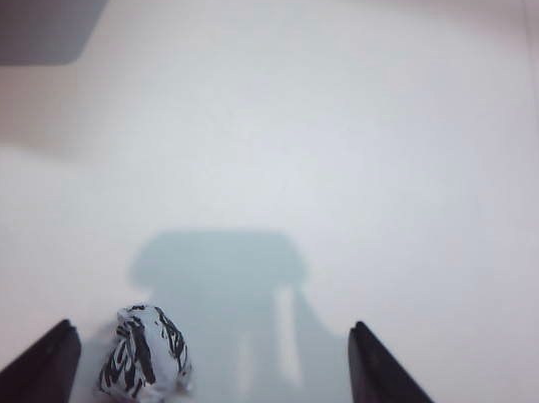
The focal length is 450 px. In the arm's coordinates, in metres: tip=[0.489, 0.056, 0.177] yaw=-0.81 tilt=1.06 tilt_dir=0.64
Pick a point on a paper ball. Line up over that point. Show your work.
Paper ball: at (144, 354)
Where the gripper would land: (181, 373)
Offset right in the picture: about -0.016 m
Offset up in the picture: about 0.007 m
Picture right, in the arm's axes = (cos(yaw), sin(yaw)) = (cos(-0.81), sin(-0.81)) = (0.689, -0.724)
Picture up, in the arm's axes = (-sin(yaw), cos(yaw)) = (0.724, 0.689)
Move = offset right * picture right + offset up * picture up = -0.016 * (0.689, -0.724) + 0.007 * (0.724, 0.689) = (-0.006, 0.016) m
Goal = tip + move = (0.489, 0.056) + (-0.006, 0.016) = (0.483, 0.072) m
Length of the move = sqrt((-0.006)^2 + 0.016^2) = 0.017 m
Lined up before moving (within 0.02 m)? 0.017 < 0.02, so yes
